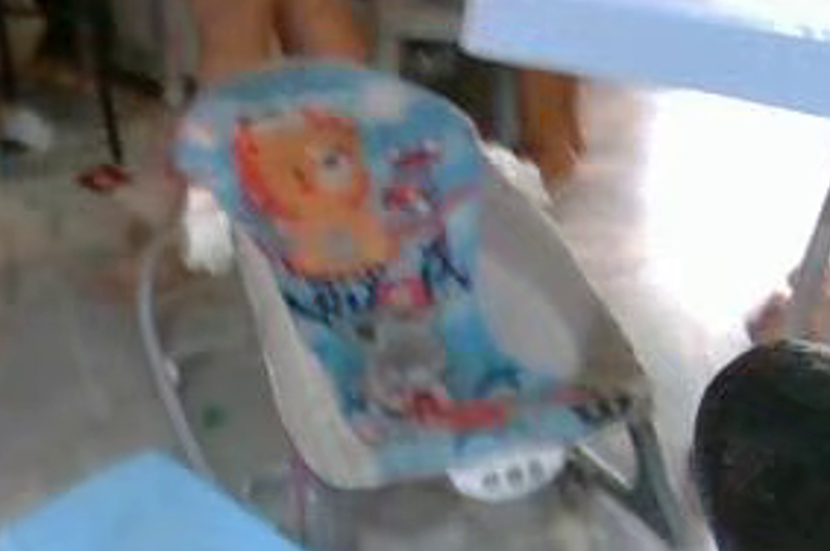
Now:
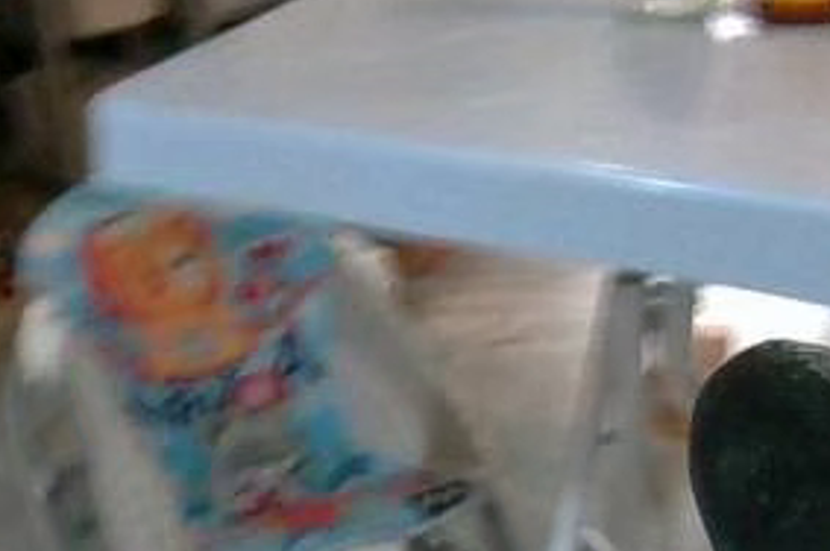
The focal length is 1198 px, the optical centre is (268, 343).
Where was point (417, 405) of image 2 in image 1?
[572, 320]
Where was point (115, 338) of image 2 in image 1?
[267, 233]
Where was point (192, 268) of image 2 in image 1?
[340, 169]
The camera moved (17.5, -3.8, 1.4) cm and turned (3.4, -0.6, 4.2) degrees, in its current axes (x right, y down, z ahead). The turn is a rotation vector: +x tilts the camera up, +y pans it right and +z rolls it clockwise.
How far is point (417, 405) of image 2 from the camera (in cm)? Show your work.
Same point in image 1: (572, 320)
Lens distortion: small
Without the rotation = (572, 320) rotated by (-3.4, 0.6, -4.2) degrees = (586, 368)
Disparity in x = 586 − 417 = 169 px
Pixels from centre = 586 − 268 = 318 px
Depth = (focal length × move right − pixels from centre × move ahead) / disparity = (1198 × 17.5 − 318 × 1.4) / 169 = (20965 − 445.2) / 169 = 20519.8 / 169 = 121.4 cm
